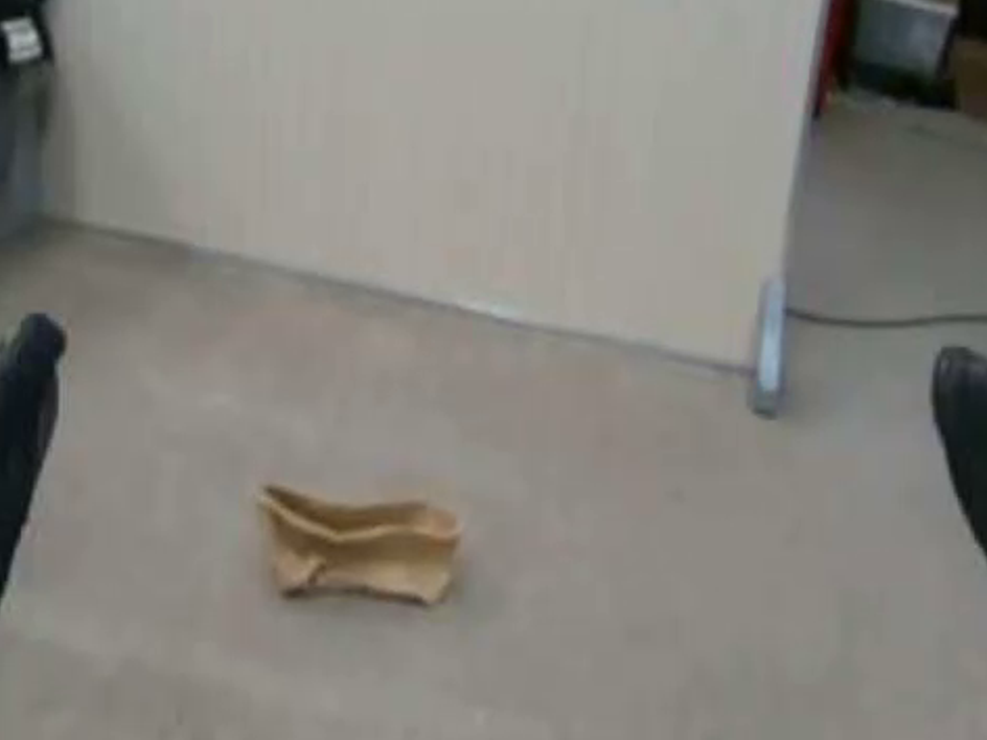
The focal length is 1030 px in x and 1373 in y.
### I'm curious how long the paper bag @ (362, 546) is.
185 mm

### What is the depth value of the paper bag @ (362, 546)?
984 mm

